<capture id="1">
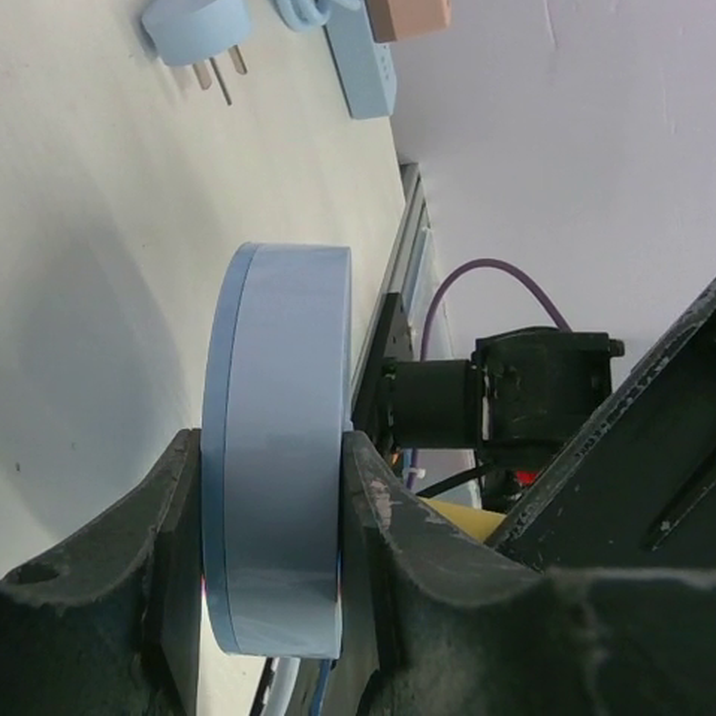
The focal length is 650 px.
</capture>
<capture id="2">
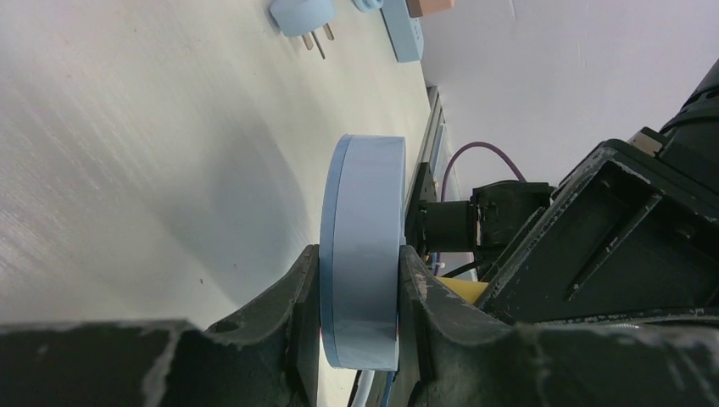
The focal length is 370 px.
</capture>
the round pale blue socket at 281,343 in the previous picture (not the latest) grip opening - 3 centimetres.
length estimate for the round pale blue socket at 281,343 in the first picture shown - 9 centimetres.
